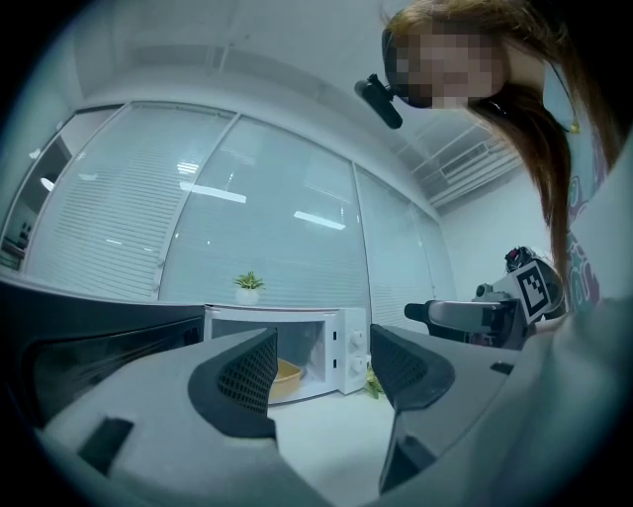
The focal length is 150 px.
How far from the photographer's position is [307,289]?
0.702 meters

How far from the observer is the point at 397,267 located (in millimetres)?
1130

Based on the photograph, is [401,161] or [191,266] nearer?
[191,266]

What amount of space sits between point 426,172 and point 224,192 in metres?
3.150

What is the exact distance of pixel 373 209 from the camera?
1198 millimetres

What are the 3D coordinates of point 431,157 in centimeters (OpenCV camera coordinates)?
(169.4, -147.7, 173.3)

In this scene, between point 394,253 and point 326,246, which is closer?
point 326,246

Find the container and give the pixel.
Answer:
(286, 376)

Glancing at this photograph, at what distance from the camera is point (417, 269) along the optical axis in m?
1.319

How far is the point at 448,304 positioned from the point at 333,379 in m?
0.371

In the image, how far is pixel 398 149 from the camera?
6.654ft

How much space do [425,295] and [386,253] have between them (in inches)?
27.45

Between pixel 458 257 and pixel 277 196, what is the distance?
2.825 meters

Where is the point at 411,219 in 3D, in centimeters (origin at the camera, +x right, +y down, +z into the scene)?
(107.9, -41.7, 158.7)

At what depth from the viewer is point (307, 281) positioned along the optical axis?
714 mm

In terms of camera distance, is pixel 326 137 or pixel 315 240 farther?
pixel 326 137

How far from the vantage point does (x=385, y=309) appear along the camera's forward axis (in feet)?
3.042

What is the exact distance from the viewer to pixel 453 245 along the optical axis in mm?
2081
